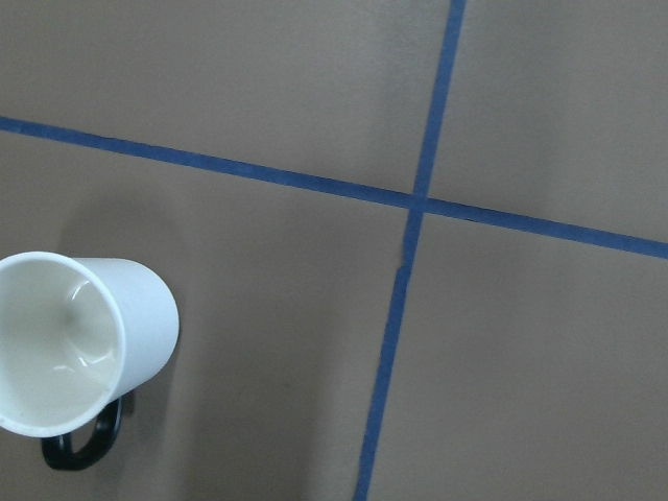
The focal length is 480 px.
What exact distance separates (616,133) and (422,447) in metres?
0.242

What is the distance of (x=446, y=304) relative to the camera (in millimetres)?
320

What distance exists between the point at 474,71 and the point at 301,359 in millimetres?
224

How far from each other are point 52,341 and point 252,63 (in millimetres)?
231

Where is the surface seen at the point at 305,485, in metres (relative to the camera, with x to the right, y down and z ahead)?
(-0.020, 0.160, 0.325)

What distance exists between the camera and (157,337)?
29.1 cm

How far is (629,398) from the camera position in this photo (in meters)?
0.311

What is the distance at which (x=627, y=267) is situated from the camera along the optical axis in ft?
1.024

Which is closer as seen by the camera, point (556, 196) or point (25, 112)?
point (556, 196)

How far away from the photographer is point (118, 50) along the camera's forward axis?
33.7 cm

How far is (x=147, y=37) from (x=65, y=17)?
63 millimetres

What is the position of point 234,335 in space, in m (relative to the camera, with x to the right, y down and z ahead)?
(-0.069, 0.059, 0.329)

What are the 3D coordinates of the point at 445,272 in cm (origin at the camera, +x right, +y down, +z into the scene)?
(7.3, 1.6, 32.0)

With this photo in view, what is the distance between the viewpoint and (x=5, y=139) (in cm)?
34.2

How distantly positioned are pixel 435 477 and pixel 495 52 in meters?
0.284

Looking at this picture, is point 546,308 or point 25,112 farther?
point 25,112

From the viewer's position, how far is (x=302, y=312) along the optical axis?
0.326m

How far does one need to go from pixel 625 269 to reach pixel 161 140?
1.055ft

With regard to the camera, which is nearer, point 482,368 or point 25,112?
point 482,368

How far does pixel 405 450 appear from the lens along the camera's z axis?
0.321 metres

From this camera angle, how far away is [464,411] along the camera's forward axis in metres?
0.318
